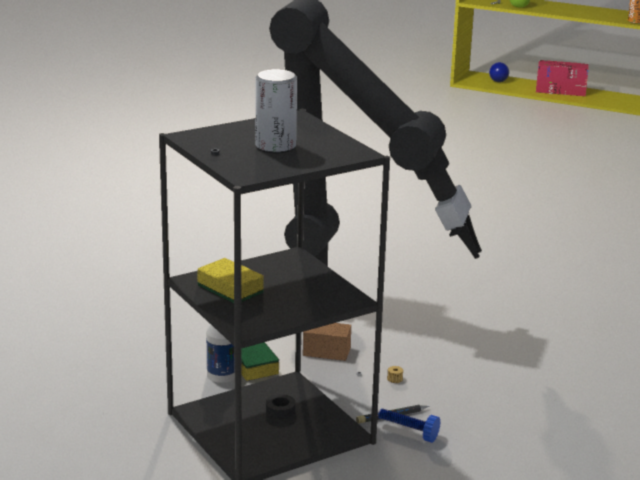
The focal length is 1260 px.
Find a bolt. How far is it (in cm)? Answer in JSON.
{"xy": [414, 423], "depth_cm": 226.4}
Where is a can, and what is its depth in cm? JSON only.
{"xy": [276, 111], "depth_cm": 199.8}
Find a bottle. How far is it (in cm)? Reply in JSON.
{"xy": [219, 357], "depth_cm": 240.9}
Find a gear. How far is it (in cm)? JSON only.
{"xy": [395, 374], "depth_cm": 243.7}
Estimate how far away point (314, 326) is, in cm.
208.1
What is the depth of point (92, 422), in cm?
229.5
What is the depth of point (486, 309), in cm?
273.4
